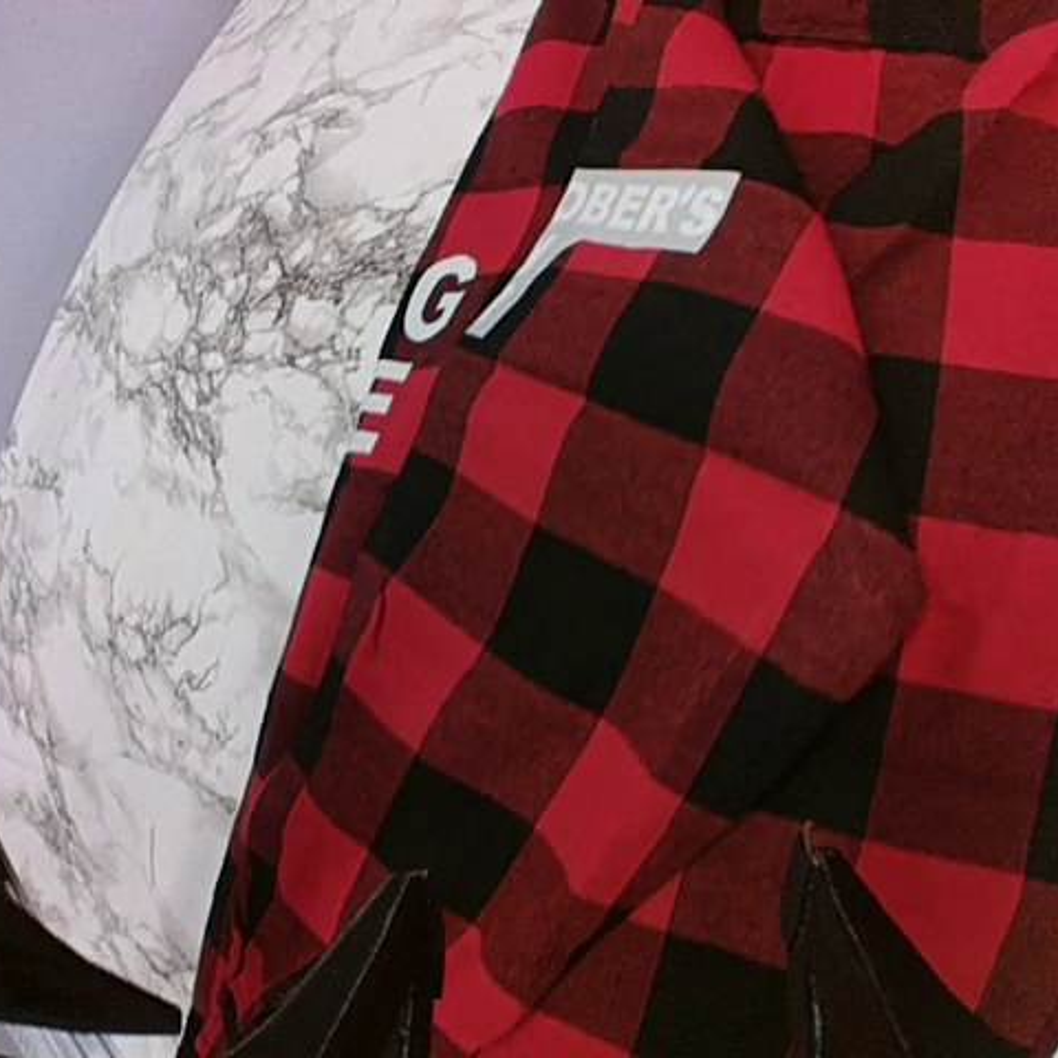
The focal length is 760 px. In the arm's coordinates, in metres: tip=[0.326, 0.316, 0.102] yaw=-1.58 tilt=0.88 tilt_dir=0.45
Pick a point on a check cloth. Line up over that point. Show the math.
Check cloth: at (713, 532)
Going straight down, the gripper lands at: (758, 841)
Gap right in the image ≈ -0.004 m
Gap up in the image ≈ 0.072 m
Image right, in the arm's axes = (cos(yaw), sin(yaw)) = (cos(-1.58), sin(-1.58)) = (-0.009, -1.000)
Image up, in the arm's axes = (-sin(yaw), cos(yaw)) = (1.000, -0.009)
Move = gap right · image right + gap up · image up = -0.004 · (-0.009, -1.000) + 0.072 · (1.000, -0.009) = (0.072, 0.003) m
New position = tip + move = (0.326, 0.316) + (0.072, 0.003) = (0.398, 0.319) m
Length of the move = √(0.072² + 0.003²) = 0.072 m
Already lined up (within 0.02 m)? 0.072 ≥ 0.02, so no
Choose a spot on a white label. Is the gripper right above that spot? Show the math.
White label: at (638, 210)
Going straight down, the gripper lands at: (758, 841)
Gap right in the image ≈ -0.019 m
Gap up in the image ≈ 0.176 m
Image right, in the arm's axes = (cos(yaw), sin(yaw)) = (cos(-1.58), sin(-1.58)) = (-0.009, -1.000)
Image up, in the arm's axes = (-sin(yaw), cos(yaw)) = (1.000, -0.009)
Move = gap right · image right + gap up · image up = -0.019 · (-0.009, -1.000) + 0.176 · (1.000, -0.009) = (0.176, 0.017) m
New position = tip + move = (0.326, 0.316) + (0.176, 0.017) = (0.502, 0.333) m
Length of the move = √(0.176² + 0.017²) = 0.177 m
Lined up (within 0.02 m)? 0.177 ≥ 0.02, so no
